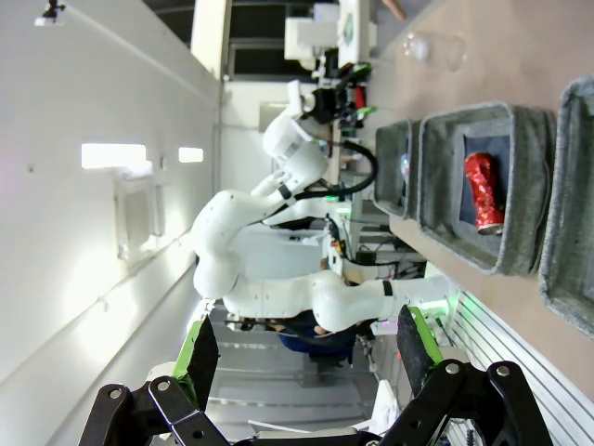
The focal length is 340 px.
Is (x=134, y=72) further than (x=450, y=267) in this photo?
Yes

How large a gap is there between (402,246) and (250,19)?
17.566ft

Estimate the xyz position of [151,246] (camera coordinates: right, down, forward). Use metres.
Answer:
(-1.407, 0.151, 3.141)

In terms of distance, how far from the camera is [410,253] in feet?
8.665

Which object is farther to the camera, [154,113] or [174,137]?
[174,137]

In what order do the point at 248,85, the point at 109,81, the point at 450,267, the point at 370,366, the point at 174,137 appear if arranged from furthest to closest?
the point at 248,85 > the point at 370,366 > the point at 174,137 > the point at 109,81 > the point at 450,267

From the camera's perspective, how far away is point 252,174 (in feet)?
18.913

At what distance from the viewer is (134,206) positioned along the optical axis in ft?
8.995

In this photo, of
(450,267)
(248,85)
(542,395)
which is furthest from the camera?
(248,85)

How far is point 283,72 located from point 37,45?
5024mm

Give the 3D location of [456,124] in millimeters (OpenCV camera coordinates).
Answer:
(297, -197, 556)

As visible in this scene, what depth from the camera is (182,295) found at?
12.923 feet

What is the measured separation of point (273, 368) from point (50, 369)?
10.777 ft

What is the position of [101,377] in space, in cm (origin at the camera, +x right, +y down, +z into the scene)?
(-144.2, 109.1, 208.0)

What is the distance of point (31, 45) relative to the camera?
120.5 centimetres

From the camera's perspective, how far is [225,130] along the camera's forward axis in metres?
5.656

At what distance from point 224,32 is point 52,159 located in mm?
4639

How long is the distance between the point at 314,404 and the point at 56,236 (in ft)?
11.128

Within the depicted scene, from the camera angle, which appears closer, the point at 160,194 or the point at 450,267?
the point at 450,267

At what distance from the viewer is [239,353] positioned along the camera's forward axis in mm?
4670

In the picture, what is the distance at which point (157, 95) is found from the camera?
3.095m

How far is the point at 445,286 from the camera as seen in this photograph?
2.985ft

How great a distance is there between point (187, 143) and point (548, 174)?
14.096 feet
